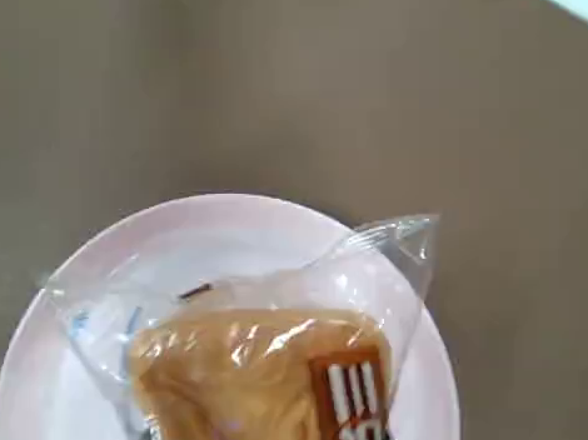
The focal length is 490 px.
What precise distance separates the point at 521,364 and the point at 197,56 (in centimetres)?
20.6

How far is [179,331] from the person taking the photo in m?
0.136

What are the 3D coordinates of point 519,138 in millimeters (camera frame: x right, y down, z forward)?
(105, -38, 226)

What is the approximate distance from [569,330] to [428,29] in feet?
0.508

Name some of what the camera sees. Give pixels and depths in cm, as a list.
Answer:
- white plate [48,386]: 20.2 cm

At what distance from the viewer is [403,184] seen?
223 millimetres

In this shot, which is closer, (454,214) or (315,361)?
(315,361)

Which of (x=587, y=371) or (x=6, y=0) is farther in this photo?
(x=6, y=0)

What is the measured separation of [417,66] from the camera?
235mm

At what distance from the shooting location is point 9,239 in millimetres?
222

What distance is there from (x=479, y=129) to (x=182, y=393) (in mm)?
177

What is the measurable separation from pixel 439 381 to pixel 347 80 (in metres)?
0.142

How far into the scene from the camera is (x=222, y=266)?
21.2 cm

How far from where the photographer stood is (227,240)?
212 mm

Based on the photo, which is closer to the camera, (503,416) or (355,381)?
(355,381)

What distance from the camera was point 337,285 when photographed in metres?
0.206

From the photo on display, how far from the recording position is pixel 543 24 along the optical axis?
0.780 ft

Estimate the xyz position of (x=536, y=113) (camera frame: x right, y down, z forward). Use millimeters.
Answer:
(114, -50, 229)
